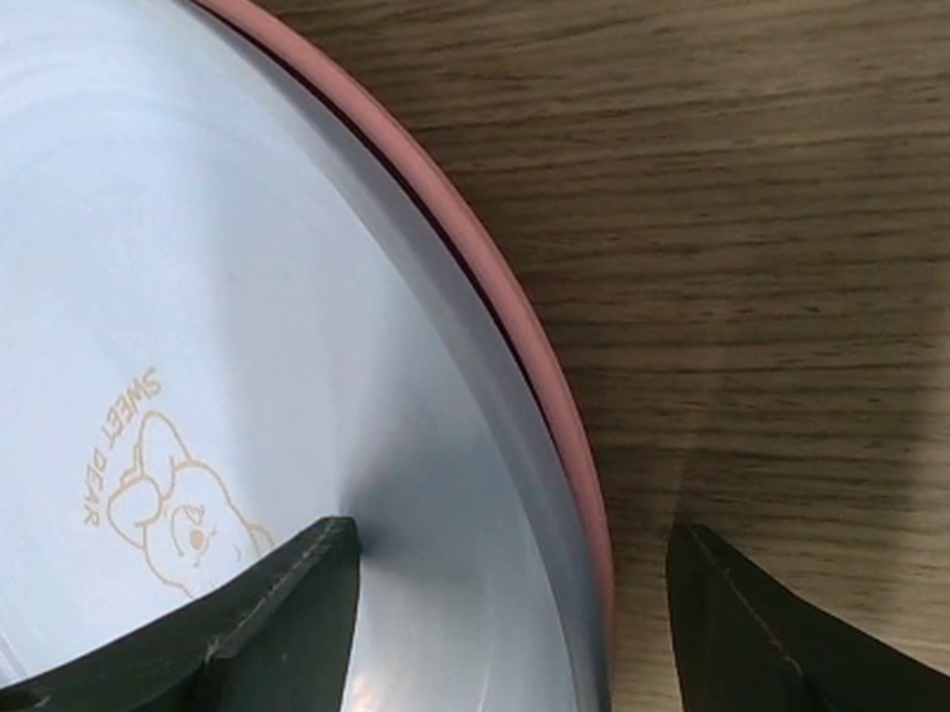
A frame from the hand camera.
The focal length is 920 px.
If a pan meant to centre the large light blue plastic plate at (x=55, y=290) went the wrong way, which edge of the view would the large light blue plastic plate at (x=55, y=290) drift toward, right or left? left
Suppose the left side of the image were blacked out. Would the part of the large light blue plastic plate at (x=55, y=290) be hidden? yes
